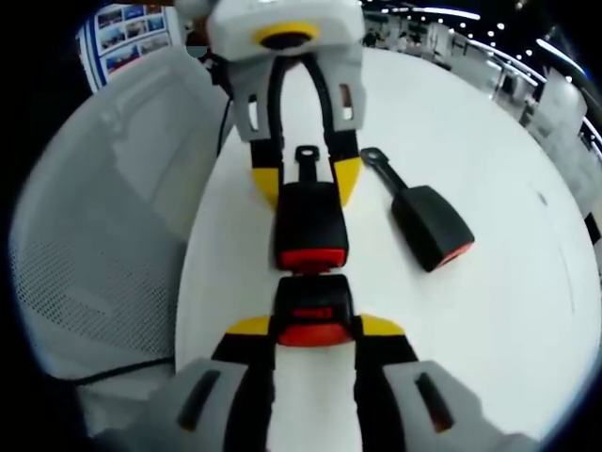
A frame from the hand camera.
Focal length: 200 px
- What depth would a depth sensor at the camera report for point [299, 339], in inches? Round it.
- 4 inches
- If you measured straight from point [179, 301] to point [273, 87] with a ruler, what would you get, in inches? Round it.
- 7 inches
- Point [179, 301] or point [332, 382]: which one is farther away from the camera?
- point [179, 301]
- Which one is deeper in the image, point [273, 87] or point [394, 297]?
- point [394, 297]
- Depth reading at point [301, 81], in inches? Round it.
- 16 inches
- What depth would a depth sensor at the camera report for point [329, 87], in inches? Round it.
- 4 inches
